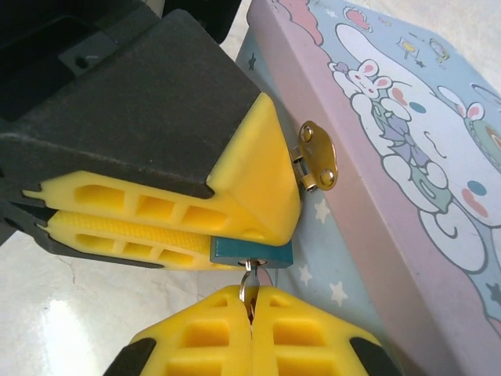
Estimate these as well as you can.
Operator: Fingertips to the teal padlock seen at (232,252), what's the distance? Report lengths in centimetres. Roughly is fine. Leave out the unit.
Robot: 2
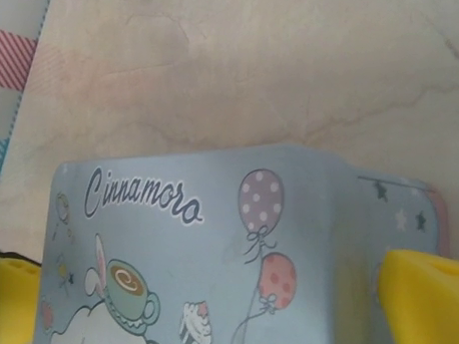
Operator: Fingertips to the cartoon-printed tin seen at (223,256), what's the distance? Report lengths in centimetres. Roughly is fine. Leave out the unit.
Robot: 2
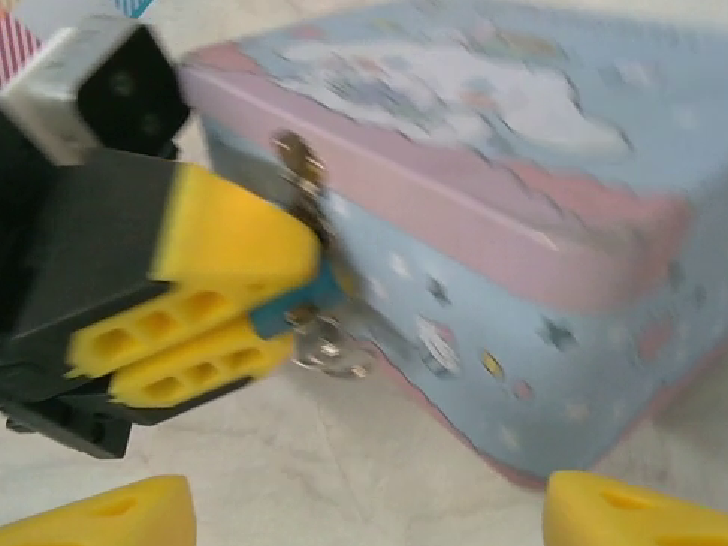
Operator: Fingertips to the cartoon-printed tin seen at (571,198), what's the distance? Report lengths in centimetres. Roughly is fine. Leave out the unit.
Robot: 6
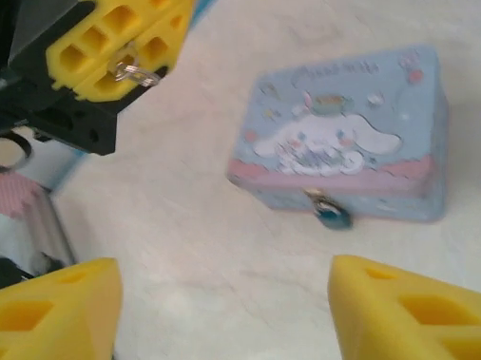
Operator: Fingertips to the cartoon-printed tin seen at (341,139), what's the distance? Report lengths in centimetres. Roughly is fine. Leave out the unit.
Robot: 23
